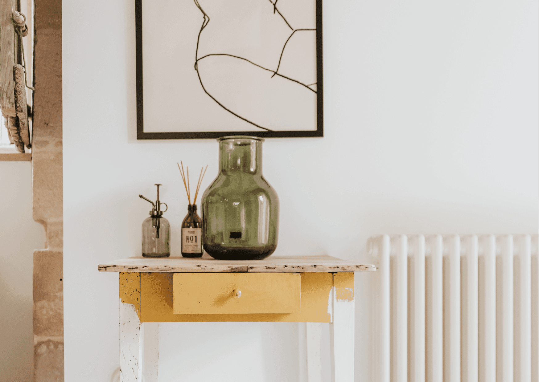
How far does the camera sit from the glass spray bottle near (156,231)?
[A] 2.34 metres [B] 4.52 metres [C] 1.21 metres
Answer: [C]
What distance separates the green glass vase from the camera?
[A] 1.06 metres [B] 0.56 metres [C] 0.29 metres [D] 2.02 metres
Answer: [A]
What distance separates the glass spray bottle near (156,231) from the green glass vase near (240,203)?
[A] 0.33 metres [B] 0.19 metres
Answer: [A]
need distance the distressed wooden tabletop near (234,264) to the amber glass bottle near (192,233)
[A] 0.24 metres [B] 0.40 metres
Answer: [A]
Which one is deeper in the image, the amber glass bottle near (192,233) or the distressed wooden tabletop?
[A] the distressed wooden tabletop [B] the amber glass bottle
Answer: [B]
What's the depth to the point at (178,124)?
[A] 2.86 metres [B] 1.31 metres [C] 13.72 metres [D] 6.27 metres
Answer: [B]
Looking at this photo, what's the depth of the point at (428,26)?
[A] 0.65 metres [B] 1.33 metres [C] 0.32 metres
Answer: [B]
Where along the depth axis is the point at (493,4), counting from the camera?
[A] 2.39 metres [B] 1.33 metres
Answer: [B]
